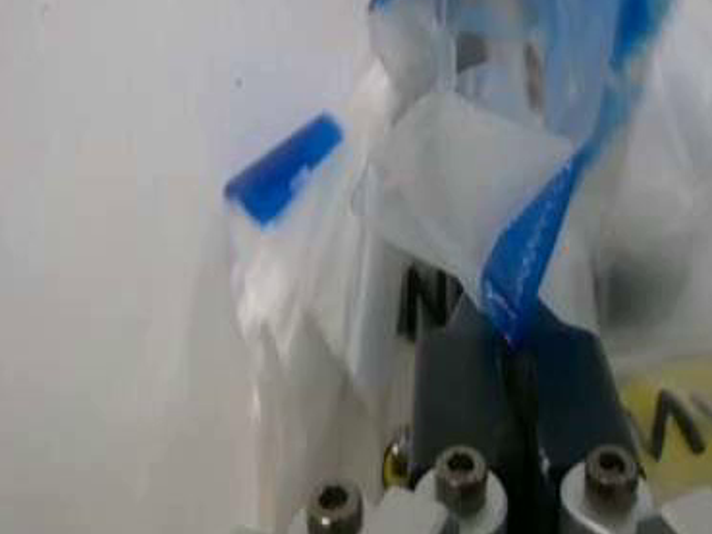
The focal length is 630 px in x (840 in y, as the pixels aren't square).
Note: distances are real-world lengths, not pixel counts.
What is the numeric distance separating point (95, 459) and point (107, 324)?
2.26 inches

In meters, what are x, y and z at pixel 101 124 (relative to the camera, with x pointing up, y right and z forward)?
(0.053, -0.124, 0.332)

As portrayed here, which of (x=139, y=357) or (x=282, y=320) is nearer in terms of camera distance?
(x=282, y=320)

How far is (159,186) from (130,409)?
9.3 centimetres

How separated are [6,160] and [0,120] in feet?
0.047

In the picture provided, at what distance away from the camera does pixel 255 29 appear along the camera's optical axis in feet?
1.122

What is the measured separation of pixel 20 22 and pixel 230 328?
5.81 inches

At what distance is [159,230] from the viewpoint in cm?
34.6

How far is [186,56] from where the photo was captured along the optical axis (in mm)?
336

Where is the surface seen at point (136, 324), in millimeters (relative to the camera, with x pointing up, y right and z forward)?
(-24, -115, 351)

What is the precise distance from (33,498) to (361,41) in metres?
0.255

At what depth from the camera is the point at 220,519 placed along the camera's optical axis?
0.378 metres

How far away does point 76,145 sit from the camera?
331 millimetres

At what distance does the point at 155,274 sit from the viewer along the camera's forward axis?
1.145 feet

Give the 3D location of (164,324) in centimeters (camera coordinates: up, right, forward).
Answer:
(-2.4, -10.1, 35.4)

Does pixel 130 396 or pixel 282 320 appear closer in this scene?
pixel 282 320

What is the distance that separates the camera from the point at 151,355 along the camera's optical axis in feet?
1.165

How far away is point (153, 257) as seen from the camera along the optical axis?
0.348 meters

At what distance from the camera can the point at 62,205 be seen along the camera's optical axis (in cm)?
33.4

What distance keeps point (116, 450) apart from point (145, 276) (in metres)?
0.075
